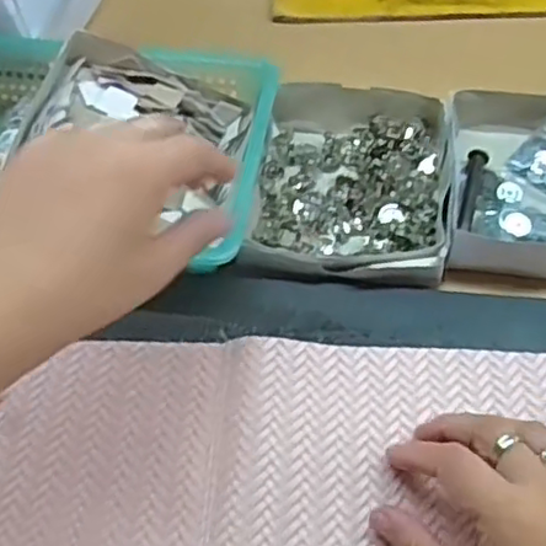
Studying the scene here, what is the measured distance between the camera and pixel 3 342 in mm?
284

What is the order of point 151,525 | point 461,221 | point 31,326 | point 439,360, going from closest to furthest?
point 31,326 < point 151,525 < point 439,360 < point 461,221

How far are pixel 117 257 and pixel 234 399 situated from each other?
12.8 cm

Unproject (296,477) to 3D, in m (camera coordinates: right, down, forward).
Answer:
(0.012, 0.103, 0.382)

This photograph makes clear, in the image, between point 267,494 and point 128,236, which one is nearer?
point 128,236

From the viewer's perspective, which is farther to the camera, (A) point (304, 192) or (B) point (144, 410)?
(A) point (304, 192)

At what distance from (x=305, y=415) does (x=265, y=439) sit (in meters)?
0.025

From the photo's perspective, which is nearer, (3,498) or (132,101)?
(3,498)

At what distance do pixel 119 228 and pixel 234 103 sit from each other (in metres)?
0.236

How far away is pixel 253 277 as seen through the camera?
466 millimetres

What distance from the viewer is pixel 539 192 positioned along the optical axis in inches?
19.87

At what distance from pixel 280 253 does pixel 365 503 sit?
0.498 feet

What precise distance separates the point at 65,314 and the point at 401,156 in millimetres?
297

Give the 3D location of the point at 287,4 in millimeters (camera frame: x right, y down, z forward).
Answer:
(12, -227, 621)

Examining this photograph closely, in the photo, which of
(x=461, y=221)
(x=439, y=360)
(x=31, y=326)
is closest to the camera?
(x=31, y=326)

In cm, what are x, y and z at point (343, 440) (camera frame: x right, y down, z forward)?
(3.7, 8.7, 39.2)

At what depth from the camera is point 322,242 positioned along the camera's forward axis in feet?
1.594

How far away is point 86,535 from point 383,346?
181 millimetres

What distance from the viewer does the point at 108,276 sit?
311 millimetres

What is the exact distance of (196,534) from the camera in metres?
0.371

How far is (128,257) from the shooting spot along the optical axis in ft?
1.038

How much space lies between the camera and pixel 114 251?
1.010 feet

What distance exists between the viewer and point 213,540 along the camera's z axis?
0.367m
